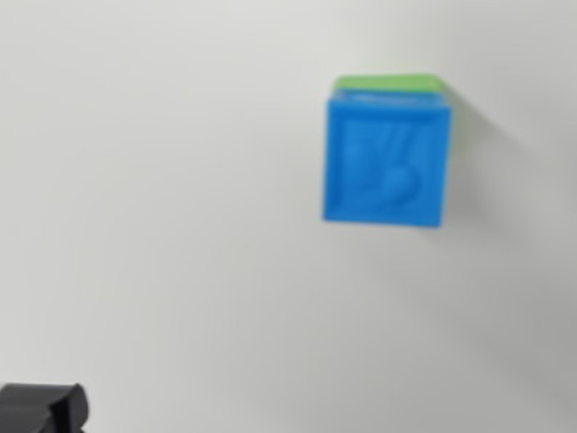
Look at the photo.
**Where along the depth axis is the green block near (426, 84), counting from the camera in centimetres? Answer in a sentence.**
That's 37.6 cm.

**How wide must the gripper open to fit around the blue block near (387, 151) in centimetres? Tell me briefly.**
Roughly 5.2 cm.

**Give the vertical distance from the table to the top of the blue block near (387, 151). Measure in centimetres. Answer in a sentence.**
It reaches 11.2 cm.

